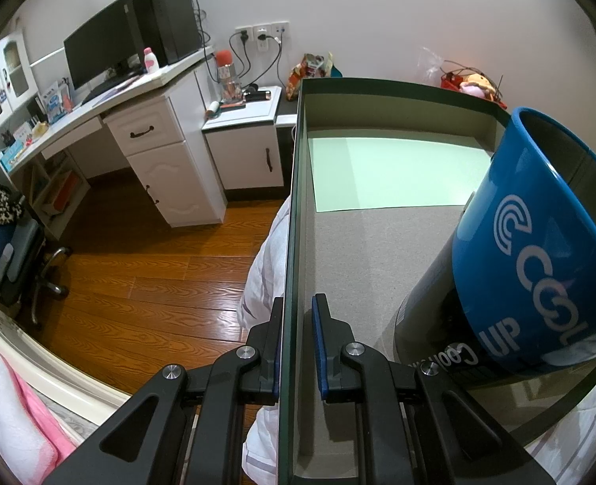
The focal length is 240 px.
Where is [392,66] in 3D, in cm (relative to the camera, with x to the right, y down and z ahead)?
(46.7, -86.6, 90.9)

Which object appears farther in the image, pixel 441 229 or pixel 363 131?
pixel 363 131

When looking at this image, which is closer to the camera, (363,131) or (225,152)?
(363,131)

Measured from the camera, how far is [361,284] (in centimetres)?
13.7

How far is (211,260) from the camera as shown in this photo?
101.8 centimetres

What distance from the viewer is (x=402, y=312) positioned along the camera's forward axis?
0.108 m

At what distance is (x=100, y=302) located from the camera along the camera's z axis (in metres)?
0.906

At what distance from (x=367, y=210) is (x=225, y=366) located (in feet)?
0.451

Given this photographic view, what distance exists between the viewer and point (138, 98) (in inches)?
23.15

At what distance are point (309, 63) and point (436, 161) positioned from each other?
0.997 metres

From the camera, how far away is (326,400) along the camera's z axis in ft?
0.214

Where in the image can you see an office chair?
[16,250]

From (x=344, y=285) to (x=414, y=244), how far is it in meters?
0.056

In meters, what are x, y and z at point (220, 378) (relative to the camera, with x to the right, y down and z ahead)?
(-0.024, 0.042, 0.064)

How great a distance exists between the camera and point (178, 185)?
0.919 m

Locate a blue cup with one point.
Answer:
[541, 250]

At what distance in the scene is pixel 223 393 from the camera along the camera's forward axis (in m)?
0.058

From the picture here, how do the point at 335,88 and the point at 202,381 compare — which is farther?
the point at 335,88

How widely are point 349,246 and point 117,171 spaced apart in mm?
2037

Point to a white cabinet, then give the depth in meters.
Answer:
(245, 147), 0.957 meters
